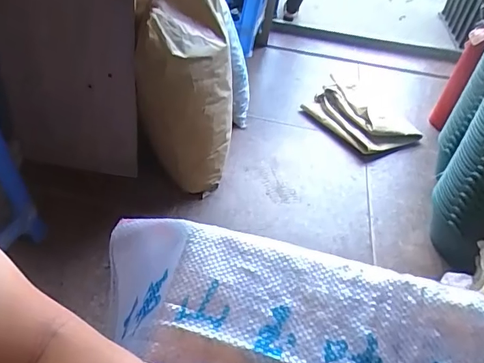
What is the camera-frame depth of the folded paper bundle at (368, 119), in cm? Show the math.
Edges: (330, 75), (420, 140)
Physical size across the line of sight: about 44.2 cm
Size in the image = sqrt((420 - 330)^2 + (140 - 75)^2) = 111 px
Focal length: about 440 px
Depth = focal length * physical size / size in the image = 440 * 44.2 / 111 = 175.2 cm
